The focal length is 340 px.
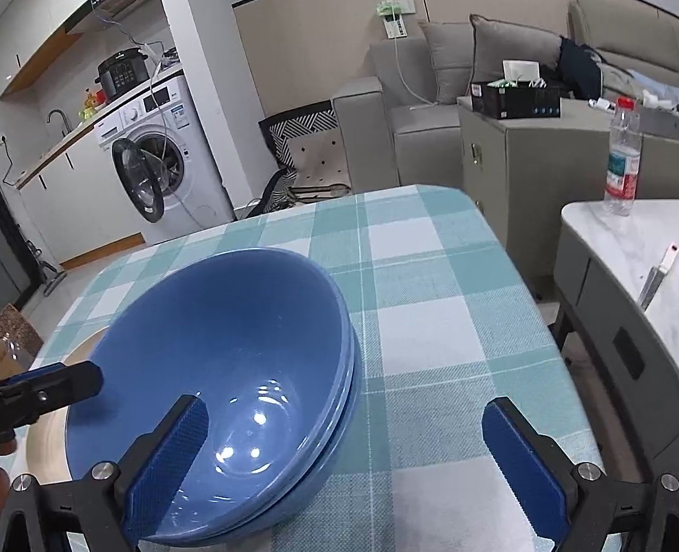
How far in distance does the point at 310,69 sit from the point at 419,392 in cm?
194.6

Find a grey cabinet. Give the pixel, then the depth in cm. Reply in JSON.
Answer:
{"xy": [537, 158], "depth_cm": 56.1}

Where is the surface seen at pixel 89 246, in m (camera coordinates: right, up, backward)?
(-1.836, 0.260, -1.959)

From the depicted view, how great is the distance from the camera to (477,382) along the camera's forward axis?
0.212m

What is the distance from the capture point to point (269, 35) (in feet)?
5.061

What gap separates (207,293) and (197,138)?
1.493 meters

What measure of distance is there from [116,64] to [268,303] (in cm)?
189.8

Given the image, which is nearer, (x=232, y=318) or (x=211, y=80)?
(x=232, y=318)

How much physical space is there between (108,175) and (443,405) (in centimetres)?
213.7

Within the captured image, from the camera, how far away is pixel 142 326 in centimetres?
19.7

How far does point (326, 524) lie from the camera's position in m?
0.157

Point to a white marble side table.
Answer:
(669, 323)

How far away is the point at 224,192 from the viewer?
1621 millimetres

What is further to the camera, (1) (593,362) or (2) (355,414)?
(1) (593,362)

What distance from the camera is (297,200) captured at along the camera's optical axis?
1.725 metres

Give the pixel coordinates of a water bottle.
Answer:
(622, 158)

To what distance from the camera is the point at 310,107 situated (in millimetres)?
1802

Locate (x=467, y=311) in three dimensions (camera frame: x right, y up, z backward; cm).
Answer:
(10.7, -2.9, -26.7)

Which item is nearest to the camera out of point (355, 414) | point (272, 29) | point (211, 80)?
point (355, 414)

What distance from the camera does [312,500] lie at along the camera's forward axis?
170mm
